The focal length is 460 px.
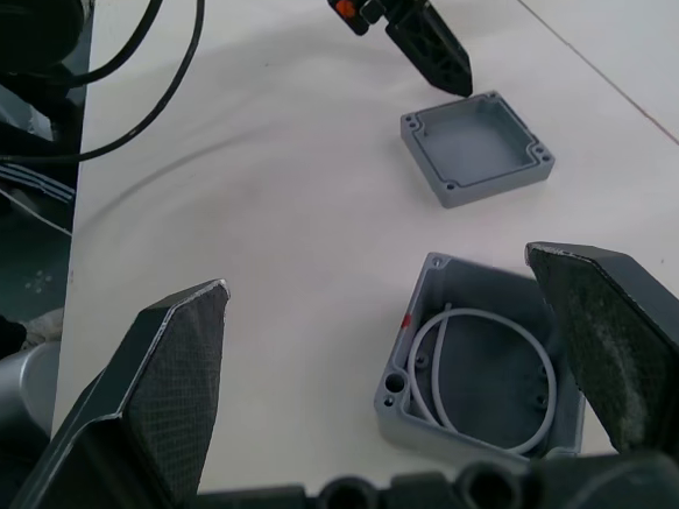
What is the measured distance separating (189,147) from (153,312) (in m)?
0.26

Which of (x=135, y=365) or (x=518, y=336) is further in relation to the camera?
(x=518, y=336)

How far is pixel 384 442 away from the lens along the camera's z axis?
0.644 feet

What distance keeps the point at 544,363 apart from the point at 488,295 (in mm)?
38

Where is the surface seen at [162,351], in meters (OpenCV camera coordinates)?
(-0.028, 0.015, 0.071)

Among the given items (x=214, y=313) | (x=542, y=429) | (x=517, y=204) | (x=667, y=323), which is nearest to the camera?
(x=667, y=323)

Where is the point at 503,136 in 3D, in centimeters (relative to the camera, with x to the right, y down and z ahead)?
(11.2, -8.0, 30.5)

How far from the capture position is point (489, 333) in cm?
21.5

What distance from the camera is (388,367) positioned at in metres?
0.18

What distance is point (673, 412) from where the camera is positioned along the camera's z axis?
6.0cm

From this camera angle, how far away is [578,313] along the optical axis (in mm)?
82

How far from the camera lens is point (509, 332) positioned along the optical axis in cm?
21.4

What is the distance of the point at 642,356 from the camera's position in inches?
2.55

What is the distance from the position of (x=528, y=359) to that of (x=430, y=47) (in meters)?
0.21

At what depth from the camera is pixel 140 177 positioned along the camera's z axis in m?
0.30

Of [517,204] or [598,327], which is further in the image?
[517,204]

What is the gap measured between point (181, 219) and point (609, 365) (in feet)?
0.83

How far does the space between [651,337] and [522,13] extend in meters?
0.42

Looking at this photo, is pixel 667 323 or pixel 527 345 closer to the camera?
pixel 667 323

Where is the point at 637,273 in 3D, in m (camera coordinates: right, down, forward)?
(0.050, 0.003, 0.074)

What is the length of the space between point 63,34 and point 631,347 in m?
0.28

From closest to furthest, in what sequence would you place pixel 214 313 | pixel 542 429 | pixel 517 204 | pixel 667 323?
1. pixel 667 323
2. pixel 214 313
3. pixel 542 429
4. pixel 517 204

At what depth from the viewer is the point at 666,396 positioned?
61 millimetres
